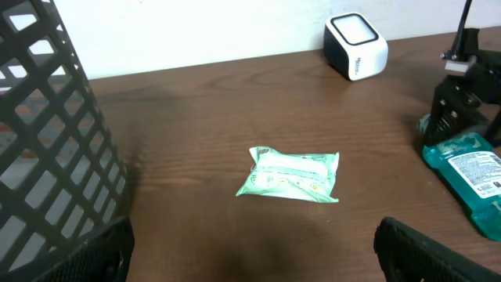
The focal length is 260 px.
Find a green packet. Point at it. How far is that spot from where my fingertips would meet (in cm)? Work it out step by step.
Where the fingertips would meet: at (250, 231), depth ≈ 9.5 cm
Green packet: at (293, 176), depth ≈ 31.9 cm
Forward = object depth - fingertip depth = 31.9 - 9.5 = 22.4 cm
Right of the fingertips ≈ 5.1 cm
Down from the fingertips ≈ 1.1 cm
Distance = sqrt(forward^2 + right^2 + down^2) = sqrt(22.4^2 + 5.1^2 + 1.1^2) = 23.0 cm
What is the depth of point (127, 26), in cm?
51.6
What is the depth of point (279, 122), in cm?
42.4
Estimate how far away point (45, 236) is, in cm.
17.9
